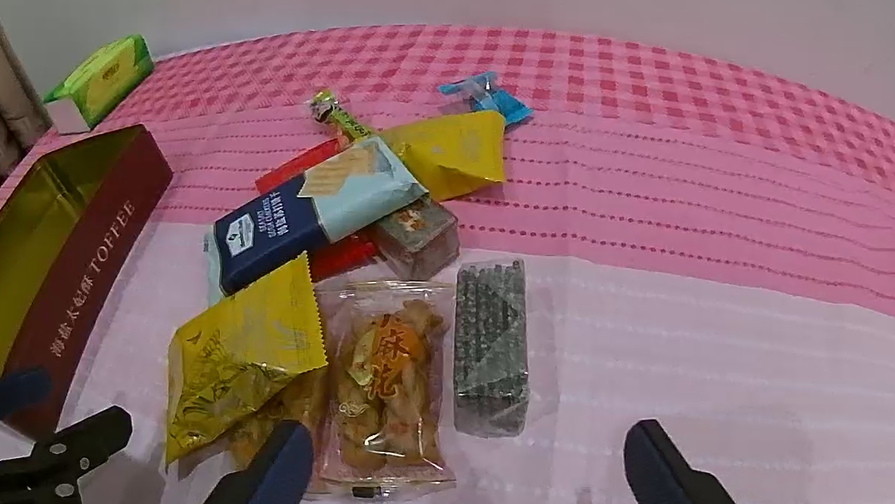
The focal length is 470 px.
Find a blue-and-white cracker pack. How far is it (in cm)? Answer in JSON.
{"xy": [312, 218], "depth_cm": 21.3}
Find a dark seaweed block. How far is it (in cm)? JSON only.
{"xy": [493, 347], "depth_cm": 16.5}
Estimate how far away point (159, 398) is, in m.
0.198
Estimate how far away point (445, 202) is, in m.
0.259
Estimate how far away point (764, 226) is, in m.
0.235
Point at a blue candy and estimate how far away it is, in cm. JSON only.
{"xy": [489, 97], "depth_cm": 28.2}
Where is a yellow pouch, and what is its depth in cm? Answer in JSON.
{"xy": [244, 362], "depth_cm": 16.5}
